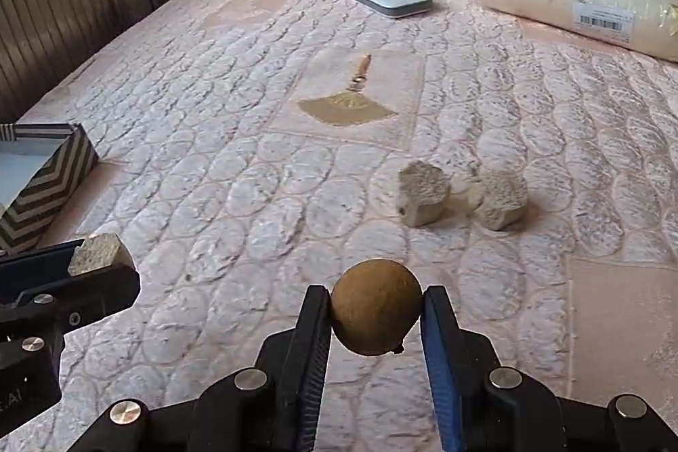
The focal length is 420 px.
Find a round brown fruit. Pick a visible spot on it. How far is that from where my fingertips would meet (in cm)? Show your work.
Where the fingertips would meet: pixel (370, 310), depth: about 12.9 cm
Round brown fruit: pixel (376, 316), depth: about 10.8 cm
Forward = object depth - fingertip depth = 10.8 - 12.9 = -2.1 cm
Right of the fingertips: about 0.2 cm
Down from the fingertips: about -0.4 cm
Total distance = sqrt(forward^2 + right^2 + down^2) = sqrt((-2.1)^2 + 0.2^2 + (-0.4)^2) = 2.1 cm
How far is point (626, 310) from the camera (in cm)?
16.1
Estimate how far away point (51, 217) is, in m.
0.240
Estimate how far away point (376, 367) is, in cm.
16.1
